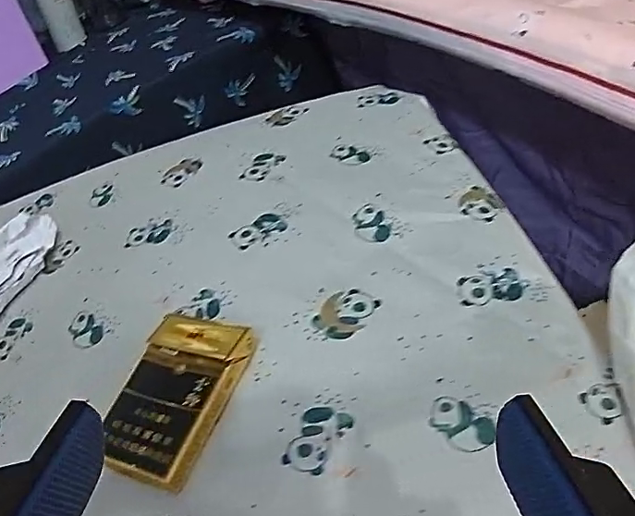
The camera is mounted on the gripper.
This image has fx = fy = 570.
far object the point at (276, 255) vs the point at (581, 277) = the point at (581, 277)
far object the point at (434, 236) vs the point at (577, 261) = the point at (577, 261)
far object the point at (319, 144) vs the point at (574, 125) = the point at (574, 125)
the point at (134, 337) range from camera = 32.3 cm
